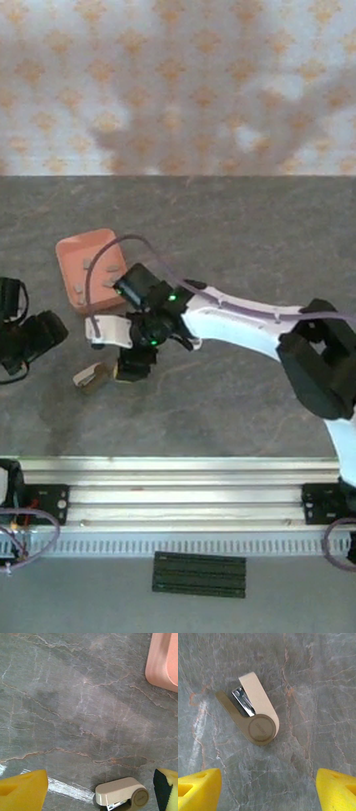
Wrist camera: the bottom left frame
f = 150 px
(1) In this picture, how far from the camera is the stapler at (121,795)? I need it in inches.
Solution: Maybe 6.8 in.
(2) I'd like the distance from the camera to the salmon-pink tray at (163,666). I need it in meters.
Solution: The salmon-pink tray at (163,666) sits about 0.150 m away.
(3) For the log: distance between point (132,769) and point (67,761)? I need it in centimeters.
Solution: Best guess: 9.4 cm.
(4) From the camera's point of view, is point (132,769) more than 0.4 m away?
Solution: no
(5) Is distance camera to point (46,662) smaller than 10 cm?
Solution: no
